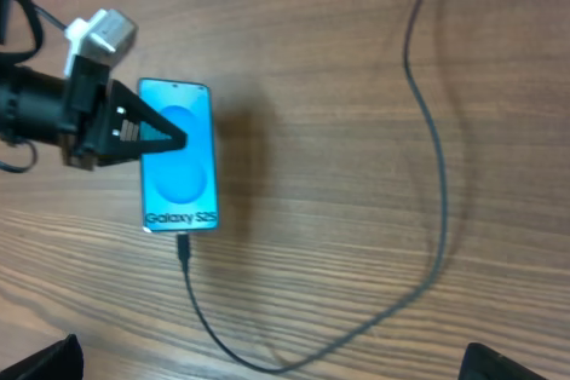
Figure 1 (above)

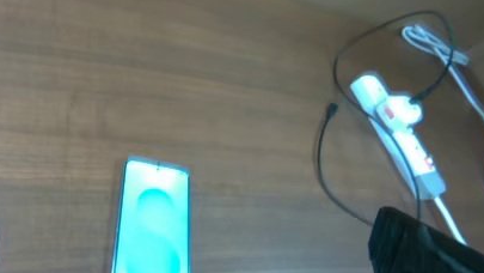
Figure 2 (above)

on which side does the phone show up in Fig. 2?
left
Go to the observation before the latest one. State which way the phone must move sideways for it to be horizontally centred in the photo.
right
